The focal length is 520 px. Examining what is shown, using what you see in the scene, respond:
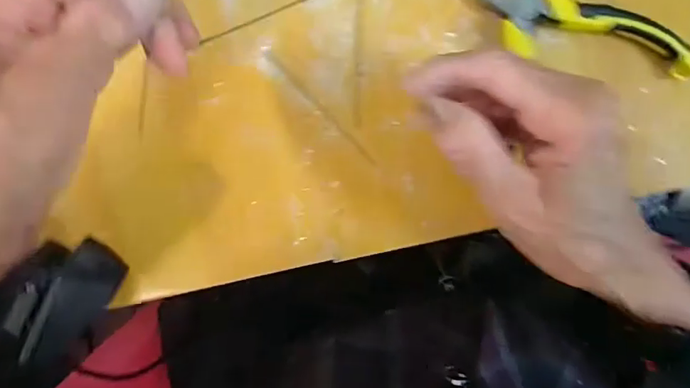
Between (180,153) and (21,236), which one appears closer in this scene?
(21,236)

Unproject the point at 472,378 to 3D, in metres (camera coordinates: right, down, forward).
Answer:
(0.068, 0.099, 0.283)

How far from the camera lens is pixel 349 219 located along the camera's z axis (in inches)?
12.35

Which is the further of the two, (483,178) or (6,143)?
(483,178)

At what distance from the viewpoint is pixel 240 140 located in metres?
0.313

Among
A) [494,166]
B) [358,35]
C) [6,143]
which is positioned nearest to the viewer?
[6,143]

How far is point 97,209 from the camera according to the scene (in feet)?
1.036

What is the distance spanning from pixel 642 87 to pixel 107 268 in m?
0.305

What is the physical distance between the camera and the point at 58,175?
8.17 inches

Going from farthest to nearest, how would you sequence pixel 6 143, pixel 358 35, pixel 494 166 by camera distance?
pixel 358 35 → pixel 494 166 → pixel 6 143

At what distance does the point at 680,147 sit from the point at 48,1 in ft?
1.082

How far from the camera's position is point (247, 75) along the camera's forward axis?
0.304 metres

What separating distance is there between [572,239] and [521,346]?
0.127m

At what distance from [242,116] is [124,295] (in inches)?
5.17

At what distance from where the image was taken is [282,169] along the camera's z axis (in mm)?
313

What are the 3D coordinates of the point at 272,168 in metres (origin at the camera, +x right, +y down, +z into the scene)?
(-0.045, -0.016, 0.314)

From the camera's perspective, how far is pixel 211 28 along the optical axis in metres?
0.298

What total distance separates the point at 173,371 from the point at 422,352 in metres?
0.228

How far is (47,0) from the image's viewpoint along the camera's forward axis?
18.9 cm

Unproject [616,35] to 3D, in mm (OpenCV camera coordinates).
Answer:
(152, -89, 289)

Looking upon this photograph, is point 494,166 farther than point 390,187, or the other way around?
point 390,187

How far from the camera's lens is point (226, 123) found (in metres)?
0.311

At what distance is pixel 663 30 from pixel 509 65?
0.425 ft
